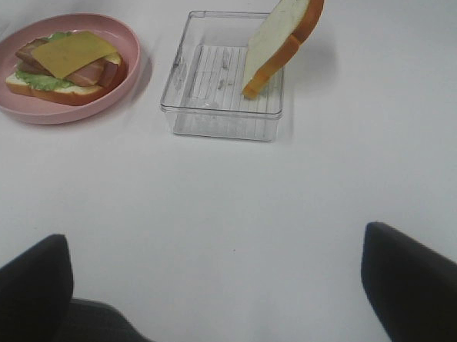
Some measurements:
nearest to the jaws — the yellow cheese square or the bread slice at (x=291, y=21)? the bread slice
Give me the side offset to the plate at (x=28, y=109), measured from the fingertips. 21.8 centimeters left
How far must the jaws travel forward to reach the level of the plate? 37.2 centimeters
